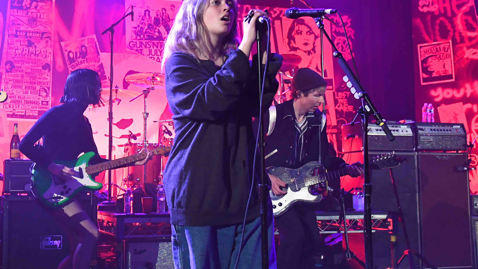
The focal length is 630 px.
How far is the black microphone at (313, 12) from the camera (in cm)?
272.0
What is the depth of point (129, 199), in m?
5.13
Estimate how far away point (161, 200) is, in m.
5.33
